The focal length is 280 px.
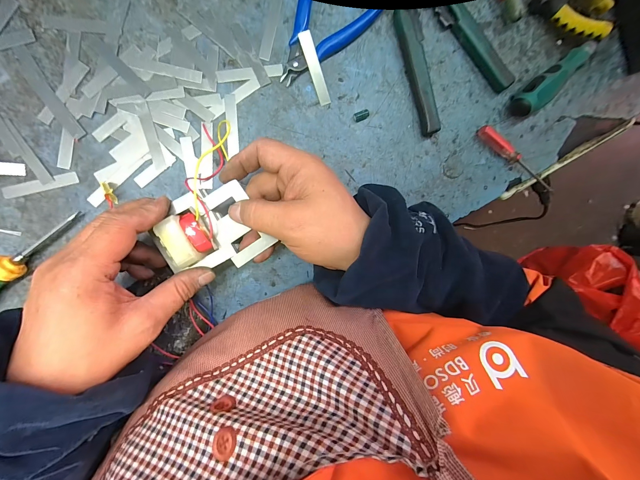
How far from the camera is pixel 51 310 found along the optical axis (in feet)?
0.567

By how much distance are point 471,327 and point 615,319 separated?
1.315 metres

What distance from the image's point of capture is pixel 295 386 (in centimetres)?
18.8

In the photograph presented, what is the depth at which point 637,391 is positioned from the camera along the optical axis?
5.42 inches

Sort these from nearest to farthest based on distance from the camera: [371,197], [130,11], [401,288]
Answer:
[401,288] → [371,197] → [130,11]

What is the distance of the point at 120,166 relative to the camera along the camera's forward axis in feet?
0.899

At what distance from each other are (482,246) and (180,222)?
1.332 meters

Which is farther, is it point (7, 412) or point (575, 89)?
point (575, 89)

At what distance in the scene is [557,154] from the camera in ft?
1.092

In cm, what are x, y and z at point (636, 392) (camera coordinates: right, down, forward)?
(15.7, 7.6, 13.7)

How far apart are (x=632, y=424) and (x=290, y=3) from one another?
396 millimetres

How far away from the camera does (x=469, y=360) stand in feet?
0.547

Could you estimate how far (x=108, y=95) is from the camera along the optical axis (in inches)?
10.44

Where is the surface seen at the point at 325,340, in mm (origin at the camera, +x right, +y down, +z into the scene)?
(4, 72, 198)

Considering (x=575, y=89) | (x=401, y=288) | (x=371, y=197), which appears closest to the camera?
(x=401, y=288)

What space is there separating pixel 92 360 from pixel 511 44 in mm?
490

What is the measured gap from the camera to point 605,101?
1.096ft

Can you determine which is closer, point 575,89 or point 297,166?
point 297,166

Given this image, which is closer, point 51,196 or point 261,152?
point 261,152

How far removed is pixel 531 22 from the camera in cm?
31.1

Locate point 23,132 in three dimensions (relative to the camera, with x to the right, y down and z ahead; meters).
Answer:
(-0.278, -0.101, 0.260)

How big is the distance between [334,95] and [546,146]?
0.854 ft
